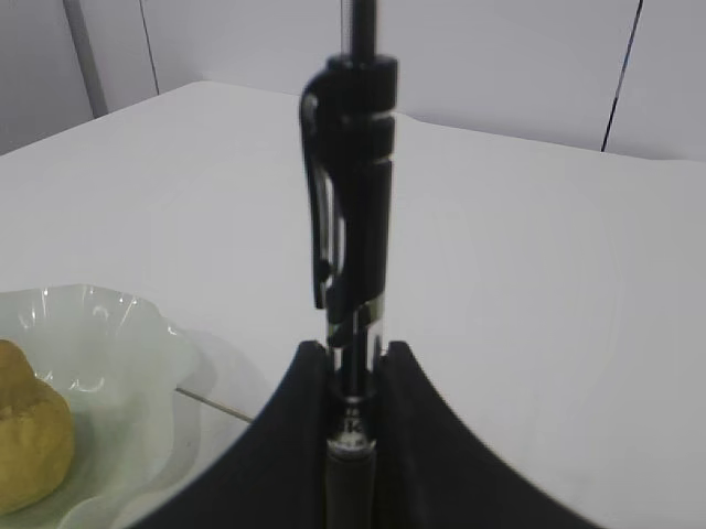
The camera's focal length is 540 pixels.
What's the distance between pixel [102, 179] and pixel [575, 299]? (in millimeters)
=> 560
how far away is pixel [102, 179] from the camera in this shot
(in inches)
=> 26.6
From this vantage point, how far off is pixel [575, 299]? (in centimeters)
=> 46.5
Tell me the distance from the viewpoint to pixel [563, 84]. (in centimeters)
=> 76.0
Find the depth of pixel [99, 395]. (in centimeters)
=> 37.1
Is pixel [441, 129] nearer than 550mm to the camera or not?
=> no
